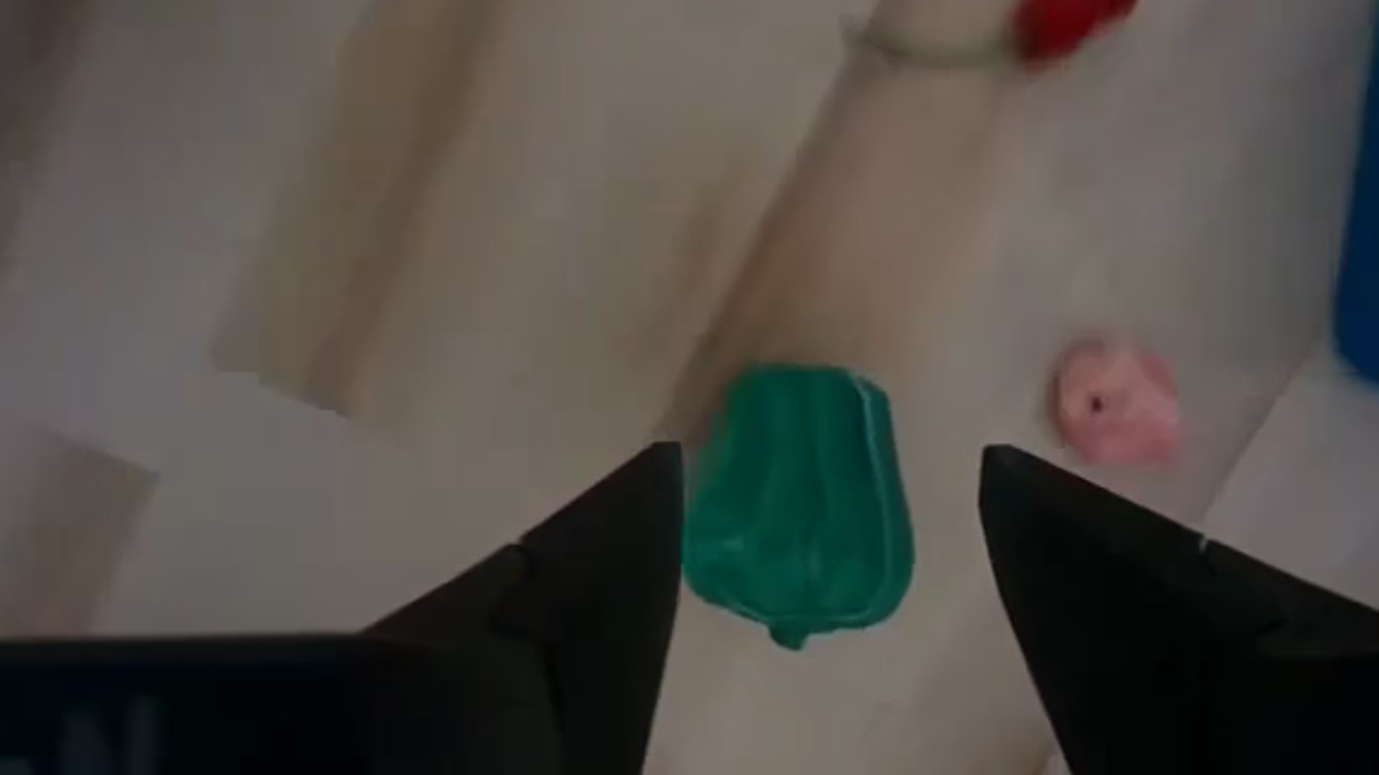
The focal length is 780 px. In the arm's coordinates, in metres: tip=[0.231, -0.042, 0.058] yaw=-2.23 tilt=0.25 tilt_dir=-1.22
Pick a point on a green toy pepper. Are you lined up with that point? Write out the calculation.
Green toy pepper: at (804, 500)
Spot straight below the gripper: (778, 410)
Error right in the image: about 0.003 m
Error up in the image: about -0.015 m
Image right, in the arm's axes = (cos(yaw), sin(yaw)) = (cos(-2.23), sin(-2.23)) = (-0.612, -0.790)
Image up, in the arm's axes = (-sin(yaw), cos(yaw)) = (0.790, -0.612)
Move = error right * image right + error up * image up = 0.003 * (-0.612, -0.790) + (-0.015) * (0.790, -0.612) = (-0.014, 0.007) m
New position = tip + move = (0.231, -0.042) + (-0.014, 0.007) = (0.217, -0.035) m
Length of the move = sqrt((-0.014)^2 + 0.007^2) = 0.016 m
Lined up (within 0.02 m)? 0.016 < 0.02, so yes
